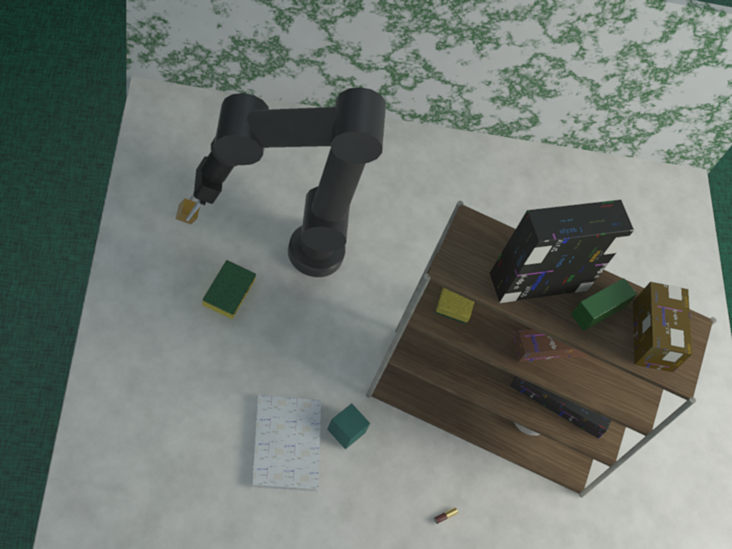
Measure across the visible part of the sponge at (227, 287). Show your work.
Actual size ≈ 7.5 cm
Opposite edges: (214, 280), (244, 298)
Size in pixels = sqrt((244 - 214)^2 + (298 - 280)^2) = 35 px
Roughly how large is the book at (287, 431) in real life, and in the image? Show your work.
Actual size ≈ 19.0 cm
Opposite edges: (284, 489), (290, 397)
Size in pixels = sqrt((290 - 284)^2 + (489 - 397)^2) = 92 px
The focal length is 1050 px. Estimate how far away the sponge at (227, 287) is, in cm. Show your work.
Depth = focal length * actual size / size in pixels = 1050 * 7.5 / 35 = 225.0 cm
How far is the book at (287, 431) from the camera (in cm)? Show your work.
Depth = focal length * actual size / size in pixels = 1050 * 19.0 / 92 = 216.8 cm
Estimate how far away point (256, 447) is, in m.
2.086
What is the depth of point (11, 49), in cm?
352.0
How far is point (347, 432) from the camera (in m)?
2.098
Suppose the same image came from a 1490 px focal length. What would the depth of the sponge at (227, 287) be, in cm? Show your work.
Depth = focal length * actual size / size in pixels = 1490 * 7.5 / 35 = 319.3 cm
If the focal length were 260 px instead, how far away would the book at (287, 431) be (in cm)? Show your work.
Depth = focal length * actual size / size in pixels = 260 * 19.0 / 92 = 53.7 cm
